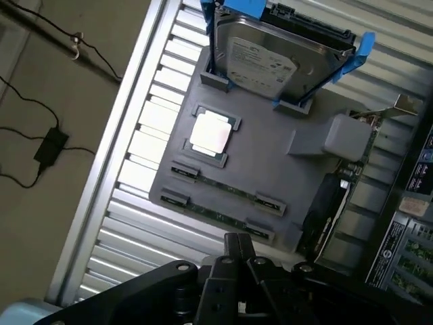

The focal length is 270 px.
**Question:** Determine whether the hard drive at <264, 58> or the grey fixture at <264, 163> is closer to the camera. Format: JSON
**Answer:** {"result": "hard drive"}

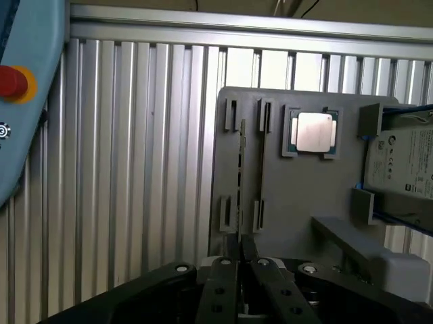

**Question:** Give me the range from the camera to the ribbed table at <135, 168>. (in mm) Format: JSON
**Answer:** {"result_mm": 309}

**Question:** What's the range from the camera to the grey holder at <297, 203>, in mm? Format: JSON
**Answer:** {"result_mm": 306}

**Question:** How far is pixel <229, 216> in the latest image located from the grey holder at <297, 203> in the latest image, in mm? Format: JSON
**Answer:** {"result_mm": 80}

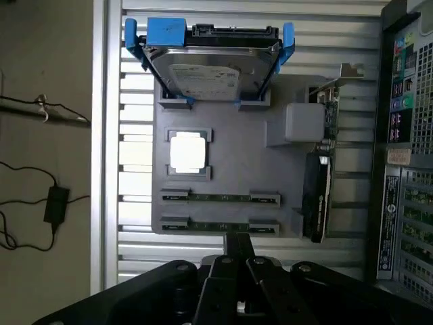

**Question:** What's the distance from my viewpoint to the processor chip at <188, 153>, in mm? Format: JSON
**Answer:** {"result_mm": 322}

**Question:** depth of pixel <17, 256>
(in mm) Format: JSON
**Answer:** {"result_mm": 1220}

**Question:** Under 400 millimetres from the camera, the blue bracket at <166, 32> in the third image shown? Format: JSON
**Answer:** {"result": true}

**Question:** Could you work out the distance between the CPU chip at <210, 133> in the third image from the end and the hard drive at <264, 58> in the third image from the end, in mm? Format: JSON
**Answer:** {"result_mm": 117}

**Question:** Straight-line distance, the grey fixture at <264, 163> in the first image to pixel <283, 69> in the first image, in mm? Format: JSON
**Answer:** {"result_mm": 128}

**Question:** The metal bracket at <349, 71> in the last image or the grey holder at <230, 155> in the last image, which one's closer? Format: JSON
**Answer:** {"result": "metal bracket"}

